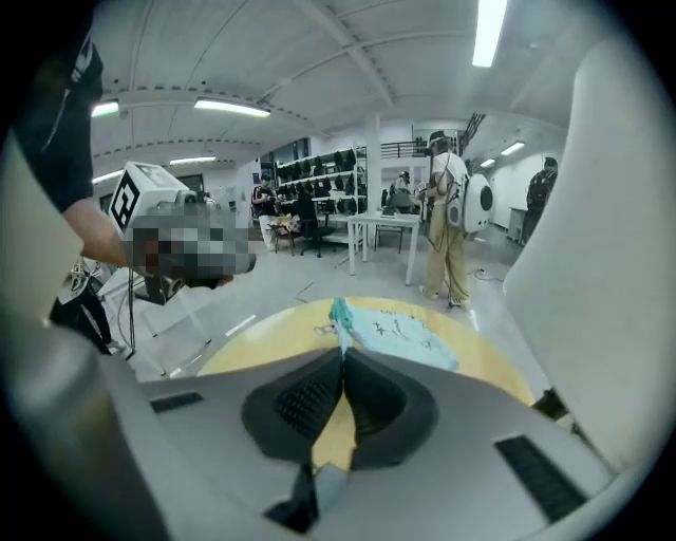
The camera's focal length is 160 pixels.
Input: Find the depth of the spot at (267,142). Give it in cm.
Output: 365cm or so.
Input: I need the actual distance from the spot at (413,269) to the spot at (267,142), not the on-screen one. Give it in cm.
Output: ~511cm
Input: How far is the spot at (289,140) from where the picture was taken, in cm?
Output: 343cm from the camera.
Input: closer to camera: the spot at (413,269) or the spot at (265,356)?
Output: The spot at (265,356) is nearer the lens.
